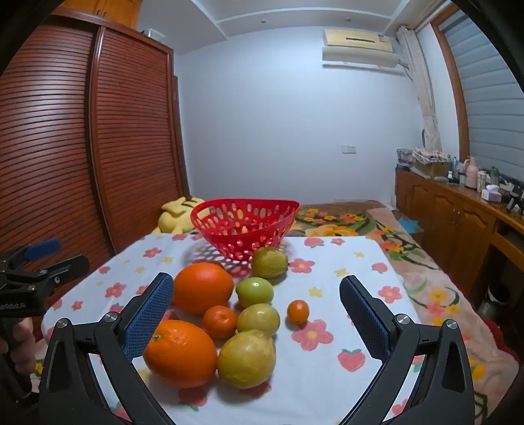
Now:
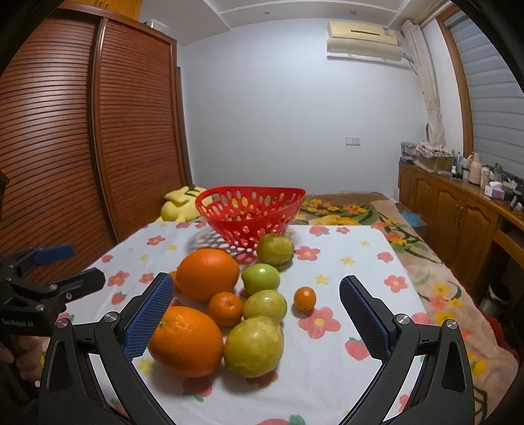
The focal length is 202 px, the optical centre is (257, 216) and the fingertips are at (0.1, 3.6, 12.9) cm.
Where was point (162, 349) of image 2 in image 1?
[157, 361]
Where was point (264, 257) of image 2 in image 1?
[258, 270]
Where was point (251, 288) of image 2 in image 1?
[245, 301]
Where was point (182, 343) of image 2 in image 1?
[176, 355]
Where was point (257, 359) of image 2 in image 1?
[249, 371]
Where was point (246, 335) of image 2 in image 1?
[238, 348]
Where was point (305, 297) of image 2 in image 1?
[298, 311]
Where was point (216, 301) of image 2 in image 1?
[210, 315]
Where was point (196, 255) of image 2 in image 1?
[191, 269]
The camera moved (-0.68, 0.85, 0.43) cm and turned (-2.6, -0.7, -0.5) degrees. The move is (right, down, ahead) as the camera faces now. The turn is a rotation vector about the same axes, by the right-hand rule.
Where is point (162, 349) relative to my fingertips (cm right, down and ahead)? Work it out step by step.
Same point in image 1: (157, 361)
Lens distortion: too large to triangulate
Depth ≈ 13.4 cm
Right of the camera ≈ -8.3 cm
Down from the camera ≈ 11.7 cm
Offset = (right, down, depth) − fingertips = (-8.3, 11.7, 13.4) − (0.1, 3.6, 12.9) = (-8.4, 8.1, 0.5) cm
Between the fingers? no
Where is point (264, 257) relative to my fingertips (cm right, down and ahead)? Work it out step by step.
Same point in image 1: (258, 270)
Lens distortion: small
With the camera's turn undone = (258, 270) rotated by (2.6, 0.7, 0.5) degrees = (260, 260)
Parallax in x = 260 − 264 = -4 px, too small to triangulate
Depth ≈ 34.1 cm
Right of the camera = (x − centre x) × depth / focal length = (264 − 257) × 34.1 / 202 = 1.2 cm
Down from the camera = (y − centre y) × depth / focal length = (257 − 216) × 34.1 / 202 = 6.9 cm
Offset = (right, down, depth) − fingertips = (1.2, 6.9, 34.1) − (0.1, 3.6, 12.9) = (1.1, 3.3, 21.2) cm
Between the fingers? no
